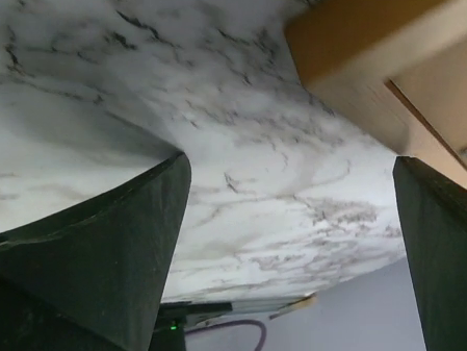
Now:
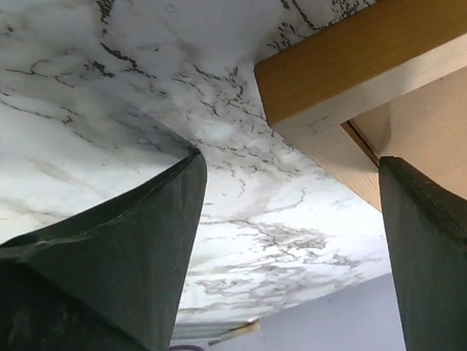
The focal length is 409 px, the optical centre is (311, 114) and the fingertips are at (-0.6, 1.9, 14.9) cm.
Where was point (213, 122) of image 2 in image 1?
[247, 92]
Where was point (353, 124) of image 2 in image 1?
[396, 84]
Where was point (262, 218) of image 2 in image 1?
[309, 192]
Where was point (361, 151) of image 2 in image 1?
[409, 113]
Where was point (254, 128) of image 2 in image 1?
[291, 96]
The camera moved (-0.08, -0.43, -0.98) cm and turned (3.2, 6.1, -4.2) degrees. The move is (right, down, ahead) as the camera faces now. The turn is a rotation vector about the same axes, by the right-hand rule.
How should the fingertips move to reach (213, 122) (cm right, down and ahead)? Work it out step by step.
In image 1: (247, 92)
Lens distortion: small
Corrected for the turn = (247, 92) rotated by (-3.2, -6.1, 4.2) degrees = (203, 108)
Parallax in y = 108 − 122 = -14 px
Pixels from centre = 108 − 114 = -6 px
Depth = (focal length × move down − pixels from centre × move ahead) / parallax = (409 × (-0.43) − (-6) × (-0.98)) / (-14) = (-175.87 − 5.88) / (-14) = -181.75 / (-14) = 13.0 cm
Right of the camera = (x − centre x) × depth / focal length = (213 − 311) × 13.0 / 409 = -3.1 cm
Down from the camera = (y − centre y) × depth / focal length = (122 − 114) × 13.0 / 409 = 0.3 cm
Offset = (right, down, depth) − fingertips = (-3.1, 0.3, 13.0) − (-0.6, 1.9, 14.9) = (-2.5, -1.6, -1.9) cm
Is that point where the fingertips would close? no
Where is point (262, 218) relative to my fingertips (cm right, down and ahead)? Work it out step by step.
In image 1: (309, 192)
Lens distortion: small
Corrected for the turn = (309, 192) rotated by (-3.2, -6.1, 4.2) degrees = (258, 215)
Parallax in x = 258 − 262 = -4 px, too small to triangulate
Estimated depth ≈ 22.6 cm
Right of the camera = (x − centre x) × depth / focal length = (262 − 311) × 22.6 / 409 = -2.7 cm
Down from the camera = (y − centre y) × depth / focal length = (218 − 114) × 22.6 / 409 = 5.7 cm
Offset = (right, down, depth) − fingertips = (-2.7, 5.7, 22.6) − (-0.6, 1.9, 14.9) = (-2.1, 3.8, 7.7) cm
Is that point where the fingertips would close? no
